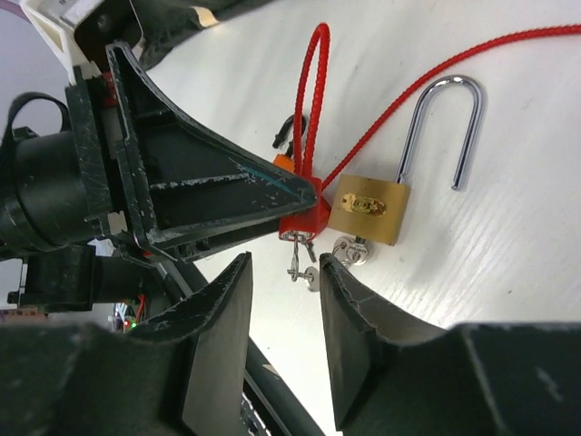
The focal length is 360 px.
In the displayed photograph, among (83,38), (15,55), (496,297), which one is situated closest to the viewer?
(83,38)

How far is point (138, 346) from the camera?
0.042 m

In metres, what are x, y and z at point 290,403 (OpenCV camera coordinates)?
(0.001, 0.163, 0.311)

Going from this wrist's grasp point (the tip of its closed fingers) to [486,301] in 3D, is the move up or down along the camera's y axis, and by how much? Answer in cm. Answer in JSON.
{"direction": "down", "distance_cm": 3.4}

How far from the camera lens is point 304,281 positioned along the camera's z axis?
1.029ft

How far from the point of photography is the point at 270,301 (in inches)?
13.33

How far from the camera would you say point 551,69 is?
8.28 inches

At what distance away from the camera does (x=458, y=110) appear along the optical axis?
0.799 ft

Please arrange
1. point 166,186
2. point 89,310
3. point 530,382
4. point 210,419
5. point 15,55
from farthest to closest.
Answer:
point 15,55, point 89,310, point 166,186, point 210,419, point 530,382

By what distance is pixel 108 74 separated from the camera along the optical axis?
0.580 feet

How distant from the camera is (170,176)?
169 mm

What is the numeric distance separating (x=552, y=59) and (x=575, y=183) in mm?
78

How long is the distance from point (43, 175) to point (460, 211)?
0.238 m

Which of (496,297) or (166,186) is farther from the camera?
(496,297)

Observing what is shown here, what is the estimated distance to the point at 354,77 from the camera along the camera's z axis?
30.8cm

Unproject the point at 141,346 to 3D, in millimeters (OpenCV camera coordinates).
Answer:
(-18, 15, 42)

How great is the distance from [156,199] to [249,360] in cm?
25.5

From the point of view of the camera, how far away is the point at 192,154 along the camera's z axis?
17.4 cm

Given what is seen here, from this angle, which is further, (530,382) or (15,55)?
(15,55)

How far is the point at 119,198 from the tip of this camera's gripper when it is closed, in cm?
7.8

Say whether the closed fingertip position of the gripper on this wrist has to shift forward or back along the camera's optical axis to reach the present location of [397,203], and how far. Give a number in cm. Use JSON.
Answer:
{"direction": "forward", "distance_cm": 10.2}

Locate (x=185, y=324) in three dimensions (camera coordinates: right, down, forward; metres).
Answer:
(-0.022, 0.023, 0.076)

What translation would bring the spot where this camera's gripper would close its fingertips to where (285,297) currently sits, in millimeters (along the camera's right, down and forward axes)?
(-3, 55, 176)

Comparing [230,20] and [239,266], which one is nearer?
[239,266]

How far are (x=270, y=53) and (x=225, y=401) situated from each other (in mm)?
379

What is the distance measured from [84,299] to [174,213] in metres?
0.319

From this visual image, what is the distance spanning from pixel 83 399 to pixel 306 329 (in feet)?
0.937
